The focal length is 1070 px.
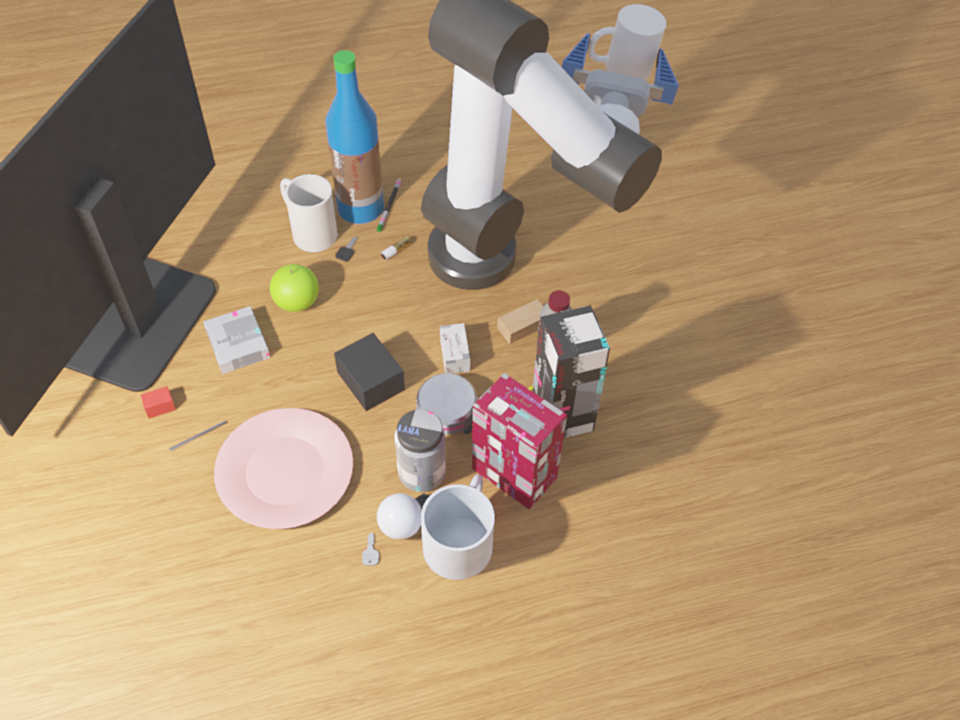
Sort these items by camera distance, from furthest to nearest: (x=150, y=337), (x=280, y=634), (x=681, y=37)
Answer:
(x=681, y=37), (x=150, y=337), (x=280, y=634)

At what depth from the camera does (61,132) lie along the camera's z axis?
1291 millimetres

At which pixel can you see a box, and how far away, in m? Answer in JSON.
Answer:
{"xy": [517, 440], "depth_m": 1.319}

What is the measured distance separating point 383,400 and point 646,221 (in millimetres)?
537

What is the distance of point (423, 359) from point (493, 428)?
26.5cm

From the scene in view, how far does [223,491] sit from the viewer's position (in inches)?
56.11

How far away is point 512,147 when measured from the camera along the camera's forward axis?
71.89 inches

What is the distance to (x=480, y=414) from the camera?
1.34 meters

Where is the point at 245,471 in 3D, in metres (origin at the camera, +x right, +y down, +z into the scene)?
(-0.318, 0.151, 1.455)

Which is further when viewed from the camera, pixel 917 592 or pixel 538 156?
pixel 538 156

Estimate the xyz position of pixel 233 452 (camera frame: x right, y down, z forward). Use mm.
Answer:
(-336, 126, 1462)

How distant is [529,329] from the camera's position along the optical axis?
158.9cm

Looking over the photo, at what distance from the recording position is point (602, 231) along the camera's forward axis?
5.643ft

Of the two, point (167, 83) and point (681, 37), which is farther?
point (681, 37)

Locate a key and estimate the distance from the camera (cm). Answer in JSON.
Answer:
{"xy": [346, 251], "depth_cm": 168.3}

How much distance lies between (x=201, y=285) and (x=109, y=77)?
37.5cm

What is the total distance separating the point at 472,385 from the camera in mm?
1508

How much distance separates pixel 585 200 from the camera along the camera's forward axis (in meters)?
1.76

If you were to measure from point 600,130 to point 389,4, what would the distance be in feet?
2.59
